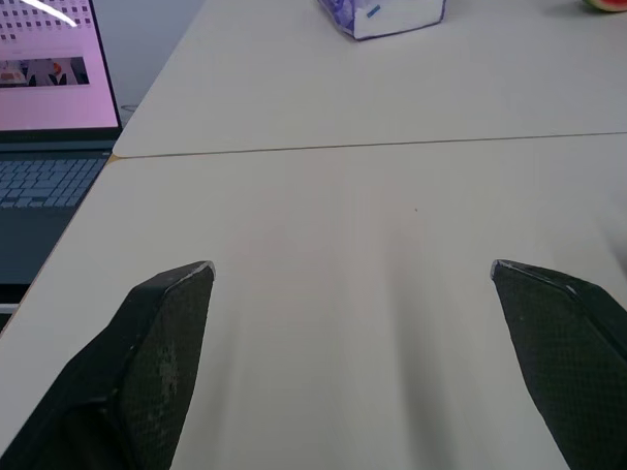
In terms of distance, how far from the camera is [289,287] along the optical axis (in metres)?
0.188

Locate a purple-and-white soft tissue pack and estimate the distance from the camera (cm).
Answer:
(385,7), 36.3 cm

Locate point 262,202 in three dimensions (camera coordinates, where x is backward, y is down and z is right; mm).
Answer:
(-234, -18, -29)

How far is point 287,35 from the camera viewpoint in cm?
40.5

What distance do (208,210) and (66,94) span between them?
1.499 feet

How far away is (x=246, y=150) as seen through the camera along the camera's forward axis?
0.275 m

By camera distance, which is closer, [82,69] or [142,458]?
[142,458]

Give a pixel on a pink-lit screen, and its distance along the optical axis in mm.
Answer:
[44, 81], 550 mm

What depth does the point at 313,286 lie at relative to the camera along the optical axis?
187 millimetres

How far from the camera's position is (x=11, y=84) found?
0.555m

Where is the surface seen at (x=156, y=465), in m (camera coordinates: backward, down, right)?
(-0.067, 0.038, -0.026)

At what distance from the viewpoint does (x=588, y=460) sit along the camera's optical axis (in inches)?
2.59

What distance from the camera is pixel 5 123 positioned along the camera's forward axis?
57.7cm

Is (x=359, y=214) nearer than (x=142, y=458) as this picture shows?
No

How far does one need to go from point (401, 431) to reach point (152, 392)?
0.104 meters

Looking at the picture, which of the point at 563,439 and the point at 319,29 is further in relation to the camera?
the point at 319,29

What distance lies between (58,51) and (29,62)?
0.151 ft

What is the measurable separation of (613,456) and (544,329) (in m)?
0.023

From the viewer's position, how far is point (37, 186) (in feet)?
1.671

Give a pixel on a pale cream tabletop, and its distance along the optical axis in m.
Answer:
(401, 349), 0.161 m
